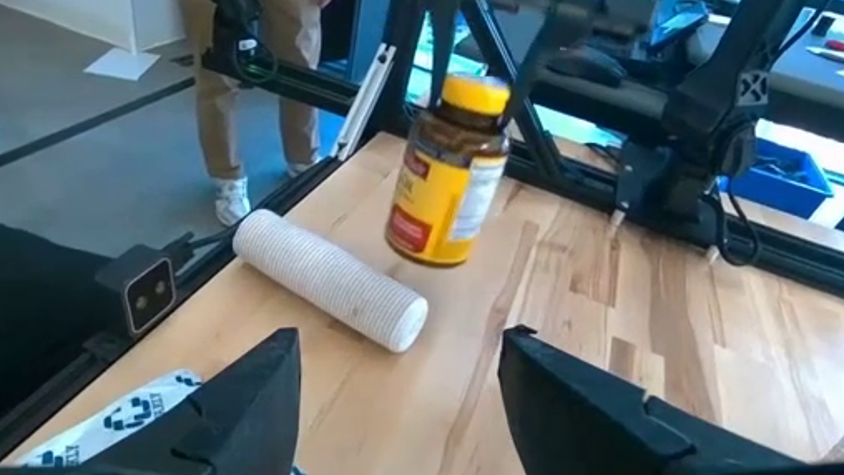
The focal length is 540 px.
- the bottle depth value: 14.5 inches
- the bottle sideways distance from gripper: right 2.0 inches
